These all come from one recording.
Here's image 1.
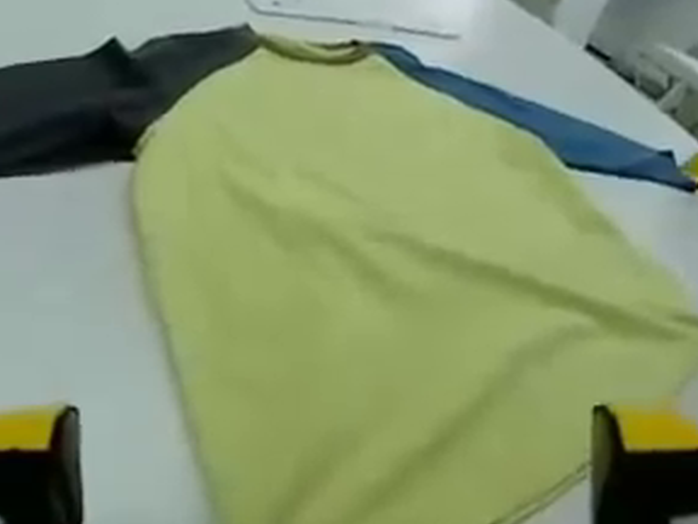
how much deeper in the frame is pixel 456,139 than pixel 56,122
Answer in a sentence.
The difference in camera distance, pixel 456,139 minus pixel 56,122, is 140 mm.
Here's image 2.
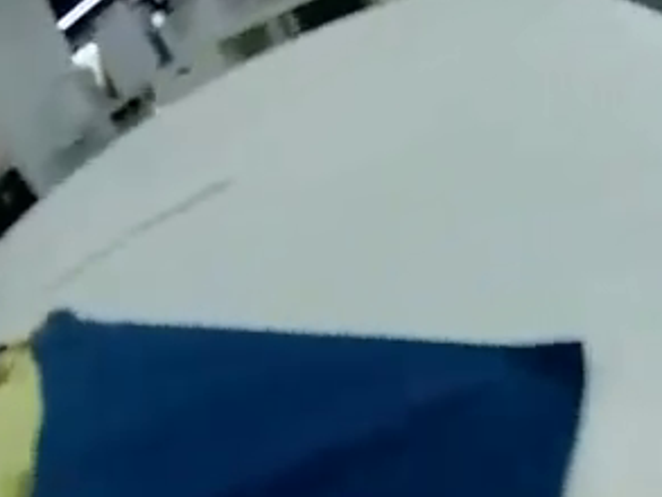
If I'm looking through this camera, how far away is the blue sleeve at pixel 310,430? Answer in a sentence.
The camera is separated from the blue sleeve at pixel 310,430 by 176 mm.
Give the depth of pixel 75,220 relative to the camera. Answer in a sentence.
The depth of pixel 75,220 is 670 mm.
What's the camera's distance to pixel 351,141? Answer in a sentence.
The distance from the camera to pixel 351,141 comes out to 366 mm.
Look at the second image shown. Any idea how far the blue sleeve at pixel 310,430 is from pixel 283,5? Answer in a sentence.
A straight line from the blue sleeve at pixel 310,430 to pixel 283,5 would be 2423 mm long.
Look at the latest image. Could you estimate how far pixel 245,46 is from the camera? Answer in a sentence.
Measured from the camera, pixel 245,46 is 2517 mm away.
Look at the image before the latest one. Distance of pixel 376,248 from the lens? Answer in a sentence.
From where the picture was taken, pixel 376,248 is about 279 mm away.
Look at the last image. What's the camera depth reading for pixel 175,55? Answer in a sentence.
Pixel 175,55 is at a depth of 2293 mm.
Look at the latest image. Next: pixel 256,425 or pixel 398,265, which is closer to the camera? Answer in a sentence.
From the camera's viewpoint, the closer of pixel 256,425 and pixel 398,265 is pixel 256,425.
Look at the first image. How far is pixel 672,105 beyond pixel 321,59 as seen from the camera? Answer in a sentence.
The depth offset of pixel 672,105 relative to pixel 321,59 is 1672 mm.
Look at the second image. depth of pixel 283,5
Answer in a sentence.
The distance between the lens and pixel 283,5 is 2198 mm.
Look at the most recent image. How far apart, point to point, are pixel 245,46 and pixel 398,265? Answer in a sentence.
The Euclidean distance from pixel 245,46 to pixel 398,265 measures 2627 mm.
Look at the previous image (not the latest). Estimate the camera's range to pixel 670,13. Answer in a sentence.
The distance from the camera to pixel 670,13 comes out to 3944 mm.
